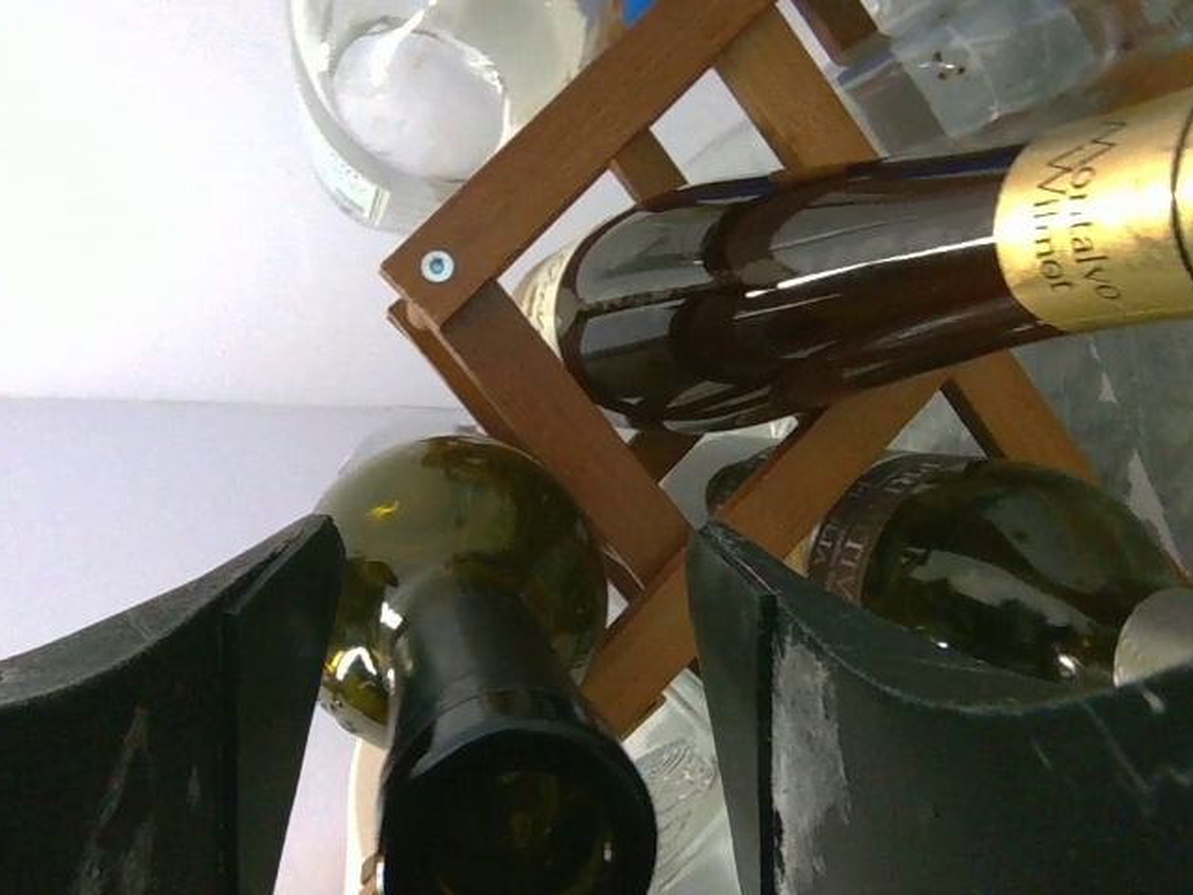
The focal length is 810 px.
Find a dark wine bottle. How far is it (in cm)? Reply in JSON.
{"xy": [778, 289], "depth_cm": 16.7}
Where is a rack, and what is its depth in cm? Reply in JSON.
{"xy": [586, 135], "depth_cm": 19.3}
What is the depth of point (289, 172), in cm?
52.5
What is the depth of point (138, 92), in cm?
46.6
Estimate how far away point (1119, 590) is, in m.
0.166
